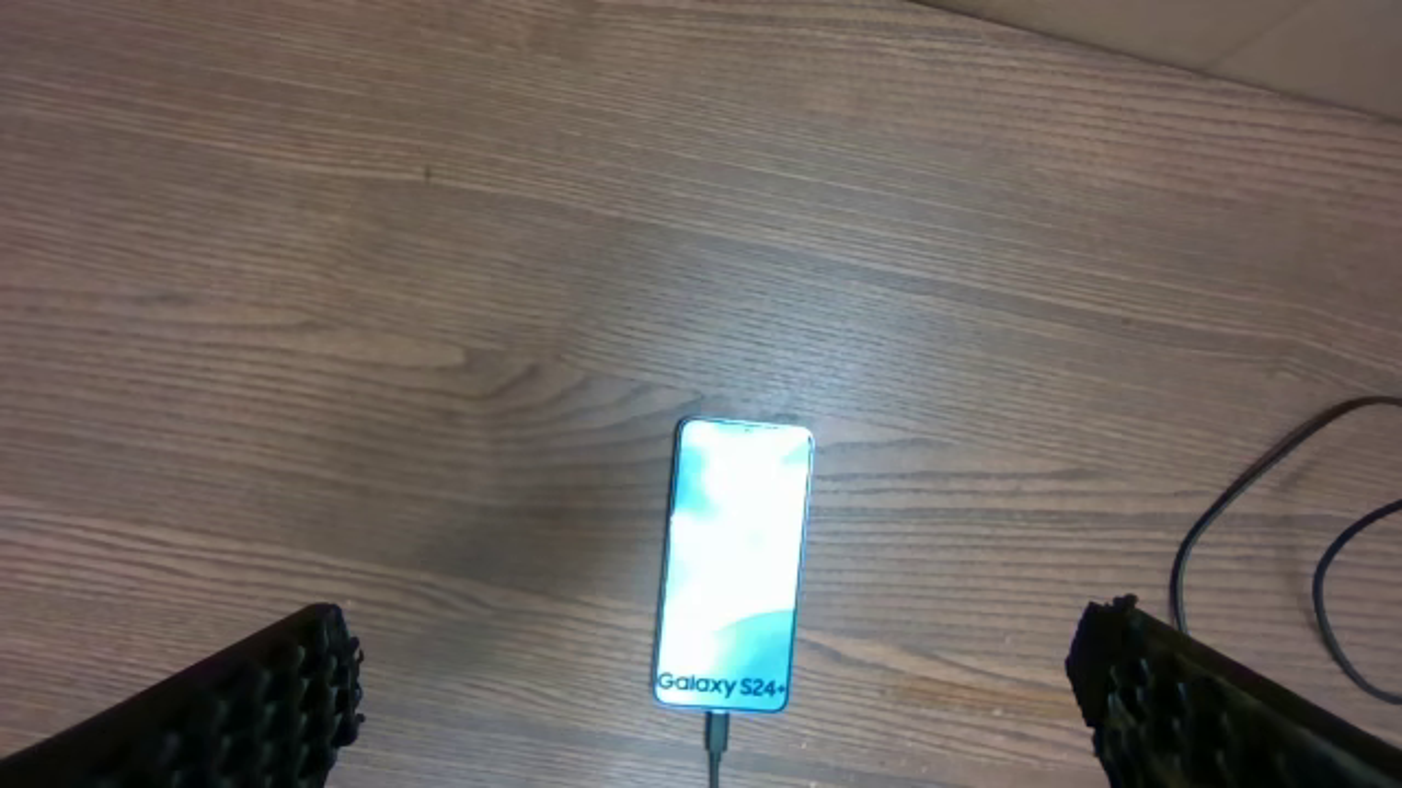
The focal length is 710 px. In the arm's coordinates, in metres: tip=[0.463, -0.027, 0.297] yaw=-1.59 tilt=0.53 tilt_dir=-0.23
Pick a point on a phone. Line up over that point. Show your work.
Phone: at (741, 469)
Spot straight below the gripper: (634, 487)
Offset right in the image ≈ 0.058 m
Offset up in the image ≈ 0.010 m
Image right, in the arm's axes = (cos(yaw), sin(yaw)) = (cos(-1.59), sin(-1.59)) = (-0.019, -1.000)
Image up, in the arm's axes = (-sin(yaw), cos(yaw)) = (1.000, -0.019)
Move = offset right * image right + offset up * image up = 0.058 * (-0.019, -1.000) + 0.010 * (1.000, -0.019) = (0.009, -0.058) m
Goal = tip + move = (0.463, -0.027) + (0.009, -0.058) = (0.472, -0.085) m
Distance to move = sqrt(0.009^2 + (-0.058)^2) = 0.059 m
Lined up before moving (within 0.02 m)? 0.059 >= 0.02, so no
